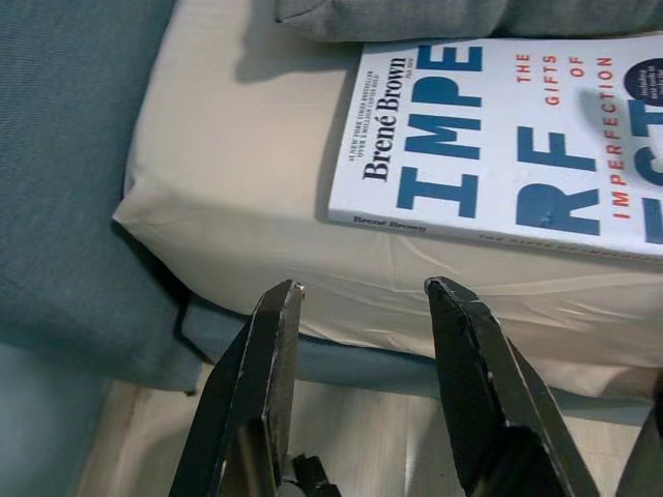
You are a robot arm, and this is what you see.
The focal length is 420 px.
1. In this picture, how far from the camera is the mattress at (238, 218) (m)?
~0.232 m.
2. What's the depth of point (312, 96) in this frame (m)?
~0.253 m.
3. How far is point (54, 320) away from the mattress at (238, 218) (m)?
~0.125 m.
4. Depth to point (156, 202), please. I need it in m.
~0.238 m.
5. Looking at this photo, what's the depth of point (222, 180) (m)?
~0.235 m.
